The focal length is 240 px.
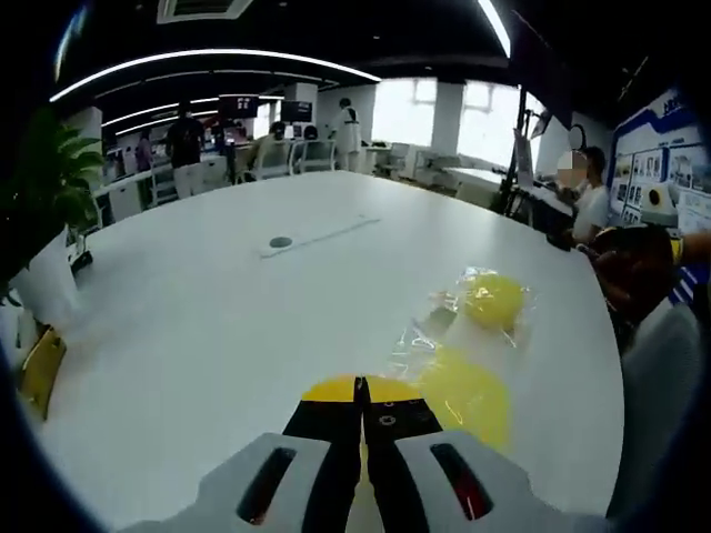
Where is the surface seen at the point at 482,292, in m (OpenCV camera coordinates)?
(0.141, 0.030, 0.244)

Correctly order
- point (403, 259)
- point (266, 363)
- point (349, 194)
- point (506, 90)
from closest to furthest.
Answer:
point (266, 363)
point (403, 259)
point (349, 194)
point (506, 90)

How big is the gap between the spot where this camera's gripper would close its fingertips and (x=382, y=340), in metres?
0.107

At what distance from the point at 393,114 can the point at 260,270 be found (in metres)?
5.762

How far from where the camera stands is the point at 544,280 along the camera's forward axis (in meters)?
0.351

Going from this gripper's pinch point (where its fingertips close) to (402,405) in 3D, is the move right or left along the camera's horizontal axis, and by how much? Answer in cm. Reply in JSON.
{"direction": "right", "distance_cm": 1.9}

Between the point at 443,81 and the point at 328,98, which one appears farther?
the point at 328,98

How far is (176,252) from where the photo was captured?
335 millimetres

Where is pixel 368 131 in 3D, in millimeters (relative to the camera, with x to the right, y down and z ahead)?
(214, -3415, 5267)

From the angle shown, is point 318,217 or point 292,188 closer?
point 318,217

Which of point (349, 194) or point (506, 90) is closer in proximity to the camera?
point (349, 194)

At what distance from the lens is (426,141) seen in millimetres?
4545

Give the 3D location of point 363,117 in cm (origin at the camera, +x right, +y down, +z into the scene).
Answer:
(10.3, -384.1, 518.5)

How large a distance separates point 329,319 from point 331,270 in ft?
0.322

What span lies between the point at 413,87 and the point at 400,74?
1.508 feet

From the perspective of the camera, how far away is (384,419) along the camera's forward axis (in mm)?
69

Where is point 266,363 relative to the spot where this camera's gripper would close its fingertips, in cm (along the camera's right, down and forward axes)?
(-8.2, 3.7, 6.3)

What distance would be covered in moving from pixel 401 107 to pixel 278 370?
5.877m

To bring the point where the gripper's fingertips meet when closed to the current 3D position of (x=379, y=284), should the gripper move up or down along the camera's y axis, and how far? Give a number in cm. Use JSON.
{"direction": "up", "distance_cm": 2.6}

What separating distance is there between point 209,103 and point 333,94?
3.491 metres

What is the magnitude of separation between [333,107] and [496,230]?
6.789 meters

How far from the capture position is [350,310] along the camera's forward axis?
26.1 cm

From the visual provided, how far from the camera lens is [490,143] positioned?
12.201 feet

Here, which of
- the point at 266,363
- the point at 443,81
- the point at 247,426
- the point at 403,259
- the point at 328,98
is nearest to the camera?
the point at 247,426

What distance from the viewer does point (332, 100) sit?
551.3cm

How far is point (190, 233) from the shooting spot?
0.406m

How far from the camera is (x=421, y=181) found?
184.27 inches
